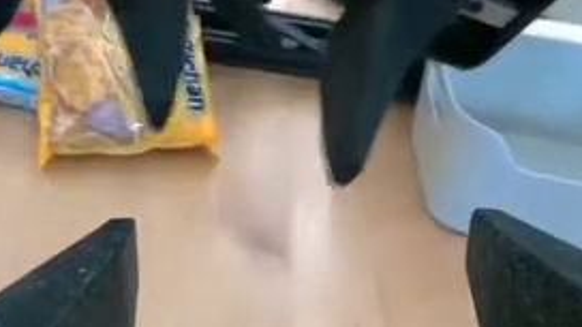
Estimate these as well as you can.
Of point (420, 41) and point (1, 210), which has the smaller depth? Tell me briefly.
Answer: From the camera's viewpoint, the closer of point (420, 41) and point (1, 210) is point (420, 41).
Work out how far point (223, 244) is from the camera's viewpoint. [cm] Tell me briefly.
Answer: From where the picture was taken, point (223, 244) is about 39.9 cm away.
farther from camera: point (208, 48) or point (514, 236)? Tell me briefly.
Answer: Between point (208, 48) and point (514, 236), the one lying at greater depth is point (208, 48).
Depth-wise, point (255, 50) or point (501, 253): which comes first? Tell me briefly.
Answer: Between point (255, 50) and point (501, 253), the one that comes first in depth is point (501, 253).
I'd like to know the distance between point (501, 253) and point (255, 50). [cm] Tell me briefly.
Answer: Taking depth into account, point (501, 253) and point (255, 50) are 47.7 cm apart.
